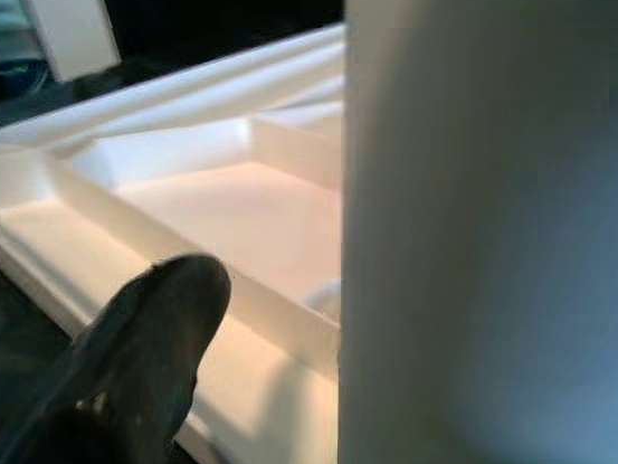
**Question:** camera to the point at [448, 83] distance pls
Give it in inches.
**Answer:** 2.6 in

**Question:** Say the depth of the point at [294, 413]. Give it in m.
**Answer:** 0.134 m

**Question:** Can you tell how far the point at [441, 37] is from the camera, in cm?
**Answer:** 6.5 cm

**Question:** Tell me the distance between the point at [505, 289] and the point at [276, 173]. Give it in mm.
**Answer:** 220 mm

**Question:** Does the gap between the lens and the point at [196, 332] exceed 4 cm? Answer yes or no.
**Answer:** Yes

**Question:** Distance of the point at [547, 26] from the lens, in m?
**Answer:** 0.044 m

